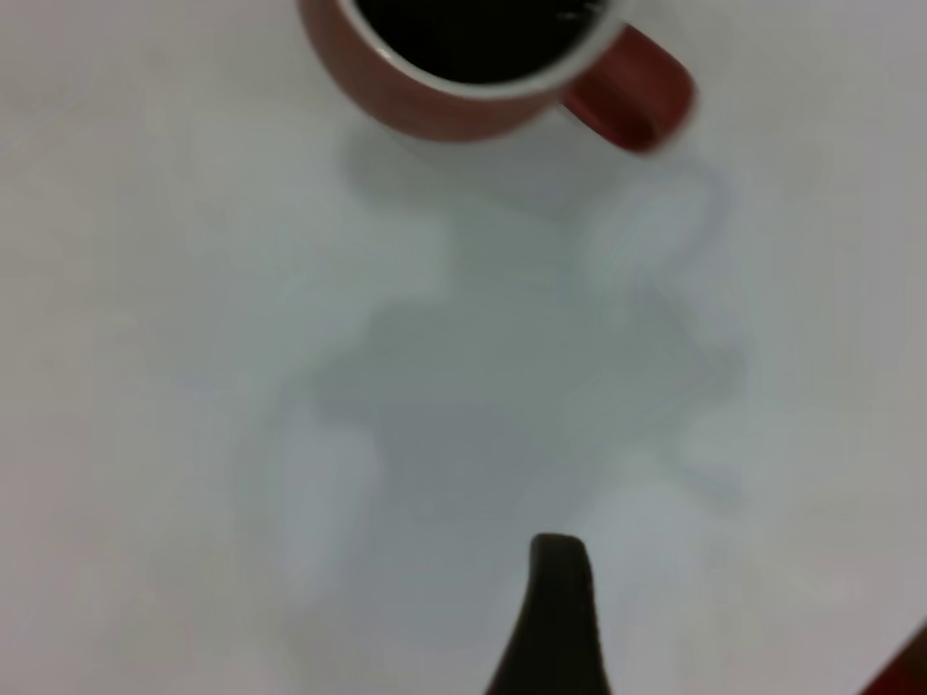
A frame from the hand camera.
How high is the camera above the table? Roughly 31.8 centimetres
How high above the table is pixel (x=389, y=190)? Roughly 0.0 centimetres
